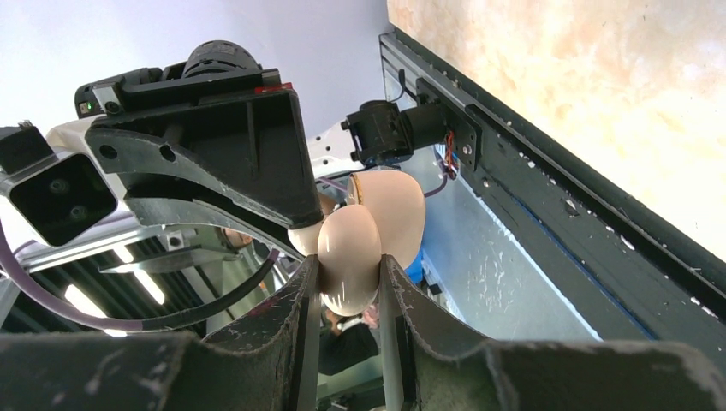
Along the camera's viewing axis, the pale earbud at [348, 241] is 12.5cm out.
Edge to edge, the pale earbud at [348, 241] spans 2.1cm.
The estimate for the length of the pale earbud at [348, 241] is 3.9cm.
